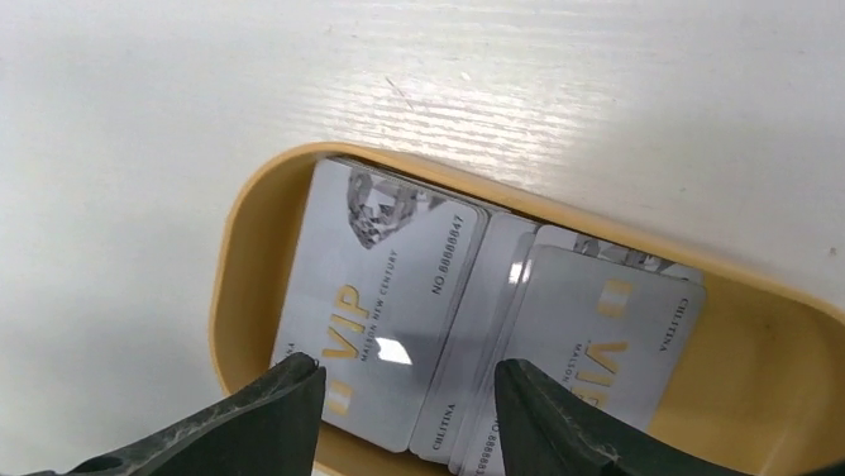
State the lateral offset of the credit card at (448, 399) with respect to the gripper tips. Use cm. Tell me briefly. That's 1.3 centimeters right.
depth of the credit card at (448, 399)
Use cm. Tell me briefly. That's 17.7 centimeters.
Find which of the silver VIP card at (387, 241) and the card holder at (787, 399) is closer to the robot's fingertips. Tell me briefly. The silver VIP card, it's closer.
